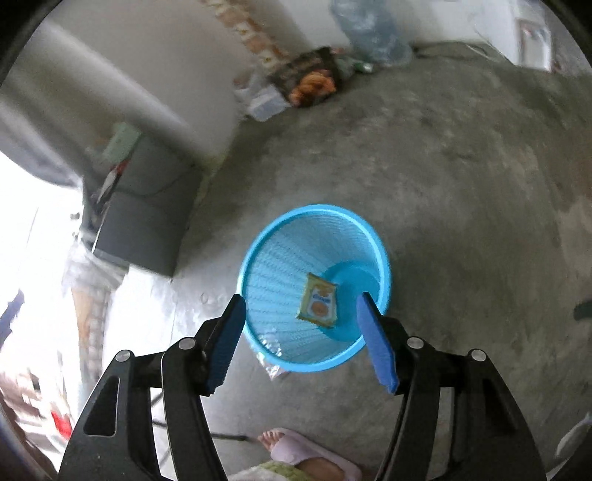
In this image, pixel x=395, y=190 is behind pixel x=449, y=204 by roughly 0.086 meters.
The picture puts pixel x=126, y=284 at a depth of 1.290 meters.
The distance from the camera to pixel x=184, y=77 is 0.785 meters.
The picture puts pixel x=192, y=253 at a depth of 0.906 meters.
The depth of pixel x=443, y=309 is 0.394 meters.
Looking through the camera, pixel x=268, y=317 is about 0.411 meters away.
